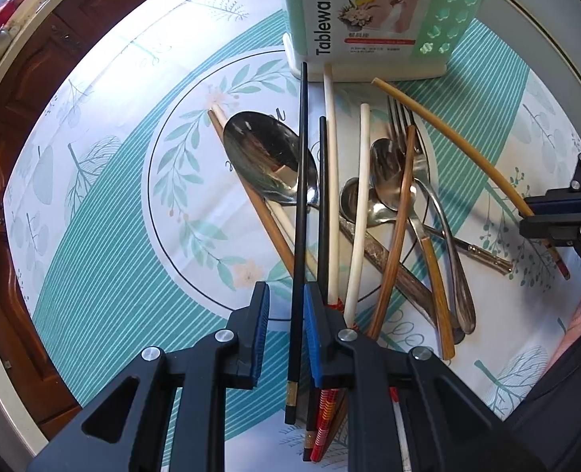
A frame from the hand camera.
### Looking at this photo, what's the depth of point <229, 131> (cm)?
around 15.9 centimetres

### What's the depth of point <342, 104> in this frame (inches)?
around 6.0 inches

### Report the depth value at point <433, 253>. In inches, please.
around 5.4 inches

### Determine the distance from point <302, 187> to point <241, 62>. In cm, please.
around 13.3 centimetres

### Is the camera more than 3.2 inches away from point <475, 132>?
yes

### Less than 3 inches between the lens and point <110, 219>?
no

